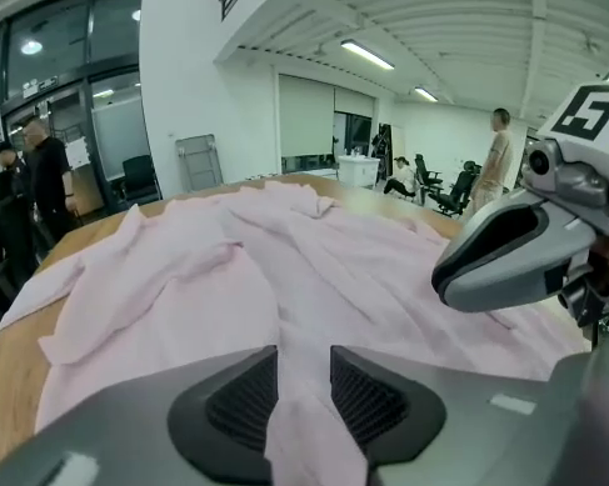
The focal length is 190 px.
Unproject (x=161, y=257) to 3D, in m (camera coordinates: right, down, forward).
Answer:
(-0.203, 0.019, 0.229)

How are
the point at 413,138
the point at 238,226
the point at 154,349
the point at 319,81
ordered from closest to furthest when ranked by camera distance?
the point at 154,349 → the point at 238,226 → the point at 319,81 → the point at 413,138

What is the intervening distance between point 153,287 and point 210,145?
3443 mm

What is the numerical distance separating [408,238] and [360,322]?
0.188 meters

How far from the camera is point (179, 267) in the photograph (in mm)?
212

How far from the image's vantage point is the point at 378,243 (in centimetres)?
26.7

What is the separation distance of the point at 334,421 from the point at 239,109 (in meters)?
3.943

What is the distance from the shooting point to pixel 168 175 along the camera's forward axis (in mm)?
2639

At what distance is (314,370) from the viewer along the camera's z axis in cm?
12.7

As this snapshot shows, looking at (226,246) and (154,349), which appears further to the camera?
(226,246)

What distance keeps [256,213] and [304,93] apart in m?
4.593

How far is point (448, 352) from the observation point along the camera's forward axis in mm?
125

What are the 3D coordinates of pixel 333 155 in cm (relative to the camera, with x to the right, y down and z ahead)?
(76.7, -234.1, 479.7)

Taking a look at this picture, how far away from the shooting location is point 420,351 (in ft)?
0.426

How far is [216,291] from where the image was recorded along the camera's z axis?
0.628 feet

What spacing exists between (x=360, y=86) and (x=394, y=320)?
6.013m

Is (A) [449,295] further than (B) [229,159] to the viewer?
No

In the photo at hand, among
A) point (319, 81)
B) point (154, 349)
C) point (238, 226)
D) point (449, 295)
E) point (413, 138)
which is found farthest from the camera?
point (413, 138)

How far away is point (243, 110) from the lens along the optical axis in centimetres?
294.8

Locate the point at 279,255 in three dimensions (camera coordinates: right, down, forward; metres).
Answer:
(-0.034, 0.017, 0.256)

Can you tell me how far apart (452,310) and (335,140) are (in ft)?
17.408

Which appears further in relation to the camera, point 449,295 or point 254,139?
point 254,139

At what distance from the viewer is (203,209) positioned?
440 mm
